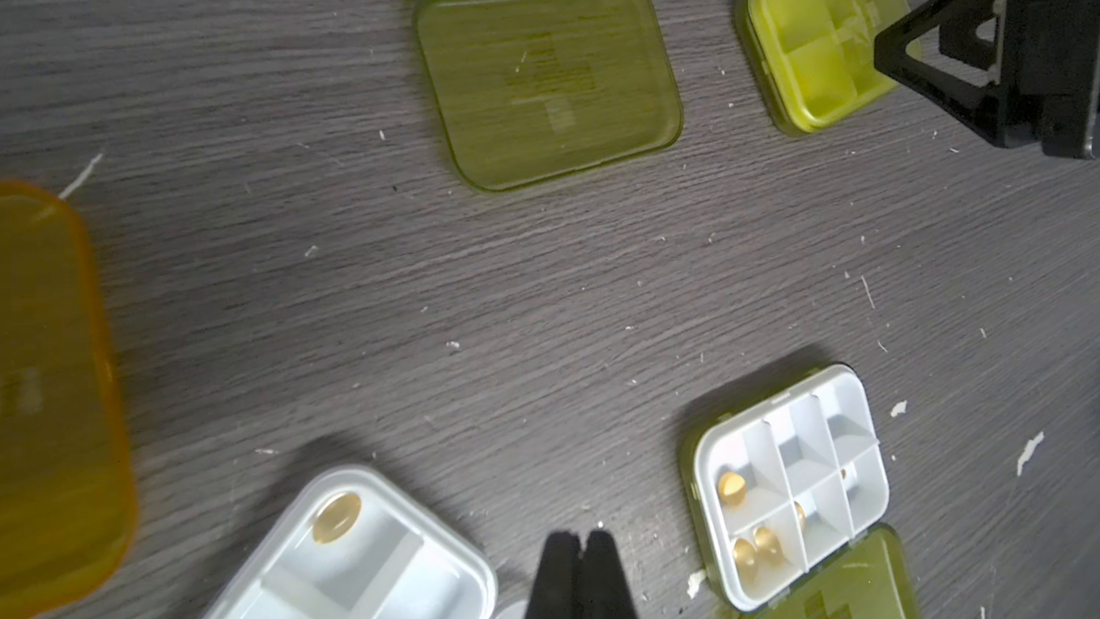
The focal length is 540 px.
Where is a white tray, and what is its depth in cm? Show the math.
Location: (800, 446)
Edge pixels: (752, 408), (827, 556)
Span in the image = sqrt((827 - 752)^2 + (556 - 408)^2) = 166 px
Real span ≈ 7.0 cm
Distance from the camera = focal length * real span / span in the image = 540 * 7.0 / 166 = 22.8 cm
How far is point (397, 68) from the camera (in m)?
0.19
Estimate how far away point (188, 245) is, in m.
0.16
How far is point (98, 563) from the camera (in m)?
0.14
